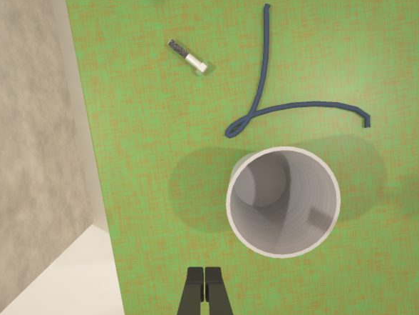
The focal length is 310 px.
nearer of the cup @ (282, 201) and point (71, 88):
cup @ (282, 201)
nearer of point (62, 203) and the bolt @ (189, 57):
bolt @ (189, 57)
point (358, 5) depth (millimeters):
323
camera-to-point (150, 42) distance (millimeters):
319
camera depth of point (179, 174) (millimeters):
336
